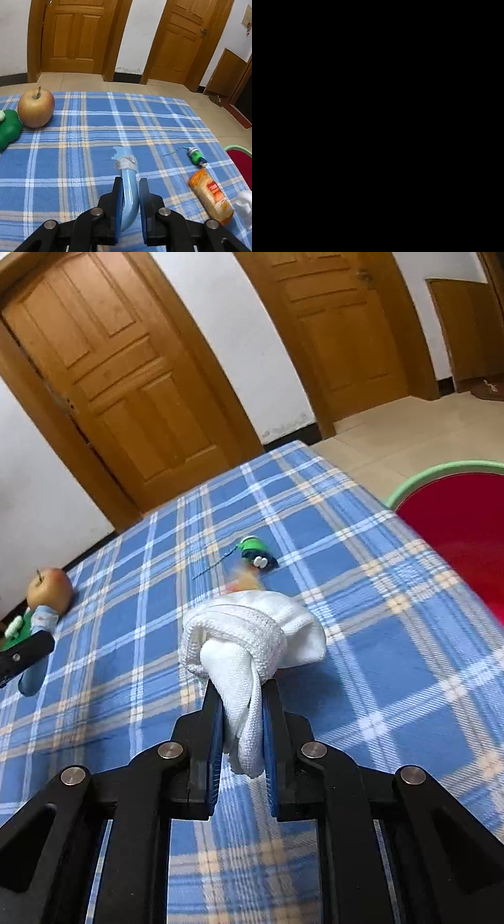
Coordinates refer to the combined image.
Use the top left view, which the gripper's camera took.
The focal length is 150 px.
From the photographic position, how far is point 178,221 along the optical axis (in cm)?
6.3

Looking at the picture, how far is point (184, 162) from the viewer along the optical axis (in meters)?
0.26

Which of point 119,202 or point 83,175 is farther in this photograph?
point 83,175

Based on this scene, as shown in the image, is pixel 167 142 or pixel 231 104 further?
pixel 231 104

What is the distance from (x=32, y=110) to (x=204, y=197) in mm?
297

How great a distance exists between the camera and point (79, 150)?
0.23 meters

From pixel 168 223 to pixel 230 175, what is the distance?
27.5cm

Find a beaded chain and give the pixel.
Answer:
(195, 156)

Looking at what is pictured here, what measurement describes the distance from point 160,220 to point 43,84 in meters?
1.74

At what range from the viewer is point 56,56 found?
1.59m

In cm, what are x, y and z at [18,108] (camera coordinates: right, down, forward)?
(-17.5, -3.3, 20.9)

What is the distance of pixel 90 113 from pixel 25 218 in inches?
8.89

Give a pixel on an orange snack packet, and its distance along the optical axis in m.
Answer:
[211, 198], 0.182 m

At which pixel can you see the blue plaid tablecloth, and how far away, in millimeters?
(59, 167), 197 millimeters

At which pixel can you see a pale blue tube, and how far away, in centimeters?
(129, 195), 10.4 centimeters

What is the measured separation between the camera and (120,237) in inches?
5.55

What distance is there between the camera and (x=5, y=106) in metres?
0.27

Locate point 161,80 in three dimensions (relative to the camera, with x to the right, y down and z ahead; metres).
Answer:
(0.526, -0.683, 2.208)

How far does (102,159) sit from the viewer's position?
8.83 inches

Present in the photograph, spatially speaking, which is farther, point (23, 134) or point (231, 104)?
point (231, 104)

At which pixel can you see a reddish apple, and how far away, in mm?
[35, 108], 215 mm

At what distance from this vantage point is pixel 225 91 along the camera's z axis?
2.35 m
